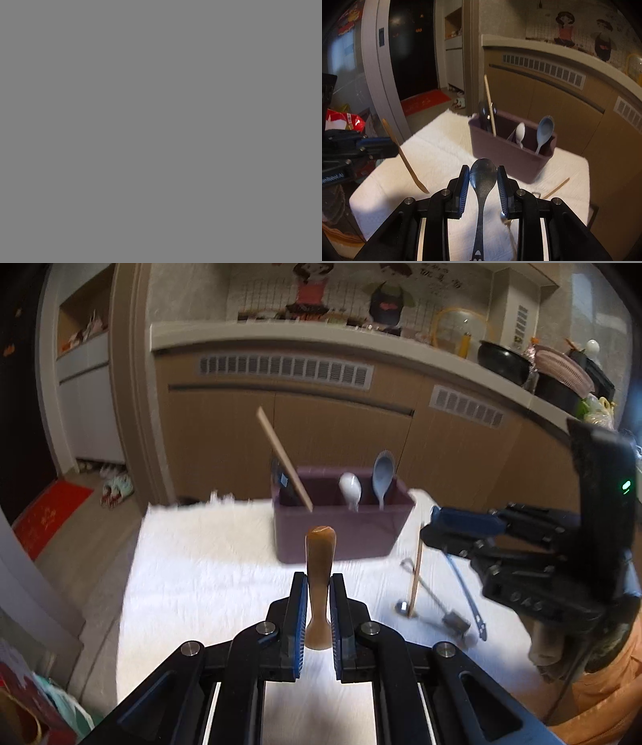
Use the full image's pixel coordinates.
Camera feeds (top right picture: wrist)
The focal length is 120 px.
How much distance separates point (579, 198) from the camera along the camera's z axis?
0.212m

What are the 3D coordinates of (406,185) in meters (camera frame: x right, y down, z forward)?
(-0.192, 0.126, 0.251)

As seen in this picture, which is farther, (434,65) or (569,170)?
(434,65)

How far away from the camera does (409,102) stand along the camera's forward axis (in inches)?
72.18

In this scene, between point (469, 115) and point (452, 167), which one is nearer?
point (452, 167)

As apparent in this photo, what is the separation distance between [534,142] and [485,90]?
3.073ft

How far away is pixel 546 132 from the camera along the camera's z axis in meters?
0.240

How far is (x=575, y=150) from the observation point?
0.578 metres

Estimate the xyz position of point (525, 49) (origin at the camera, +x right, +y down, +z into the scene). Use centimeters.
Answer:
(25.8, -52.0, 57.4)

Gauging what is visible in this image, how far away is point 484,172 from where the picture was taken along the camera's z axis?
0.351 ft

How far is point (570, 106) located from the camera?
0.521 m

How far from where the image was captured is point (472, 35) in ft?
2.326

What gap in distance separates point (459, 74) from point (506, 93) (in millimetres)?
1106

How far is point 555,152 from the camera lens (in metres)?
0.335

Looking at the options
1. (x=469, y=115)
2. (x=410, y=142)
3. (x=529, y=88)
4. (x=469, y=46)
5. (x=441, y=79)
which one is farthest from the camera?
(x=441, y=79)

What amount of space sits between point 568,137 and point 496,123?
0.545m

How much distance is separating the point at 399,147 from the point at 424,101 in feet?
6.553
